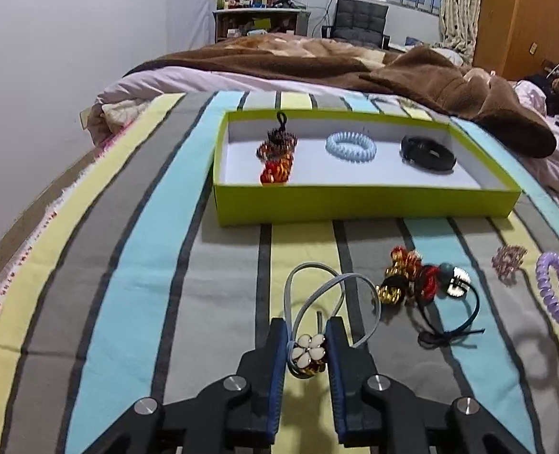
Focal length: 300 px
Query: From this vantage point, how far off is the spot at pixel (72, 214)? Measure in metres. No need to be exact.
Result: about 0.21 metres
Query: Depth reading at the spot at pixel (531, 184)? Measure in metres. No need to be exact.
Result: about 0.28 metres
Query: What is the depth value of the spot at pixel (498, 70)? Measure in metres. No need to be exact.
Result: about 1.42 metres
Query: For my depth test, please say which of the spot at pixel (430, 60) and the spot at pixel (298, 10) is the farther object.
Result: the spot at pixel (298, 10)
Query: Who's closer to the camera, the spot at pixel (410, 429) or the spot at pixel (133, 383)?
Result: the spot at pixel (410, 429)
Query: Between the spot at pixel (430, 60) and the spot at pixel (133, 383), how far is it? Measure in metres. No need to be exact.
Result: about 0.97 metres
